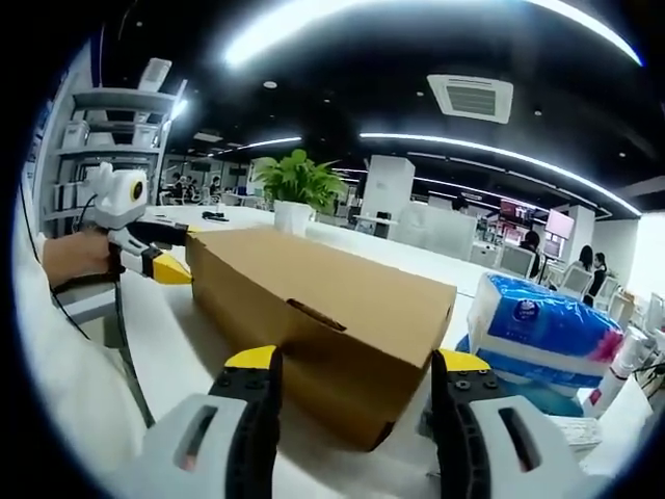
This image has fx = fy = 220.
[INFO] distance from camera to the box at x=328, y=311: 11.0 centimetres
[INFO] the potted plant at x=296, y=192 distance from viewpoint: 77.6 centimetres
[INFO] nearer to lens (the surface at x=326, y=340 / the surface at x=248, y=220): the surface at x=326, y=340
[INFO] the surface at x=184, y=358/the surface at x=392, y=114 farther from lens: the surface at x=392, y=114
[INFO] further back: the surface at x=306, y=286 or the surface at x=239, y=164: the surface at x=239, y=164
[INFO] the surface at x=504, y=259 depth value: 198.6 centimetres
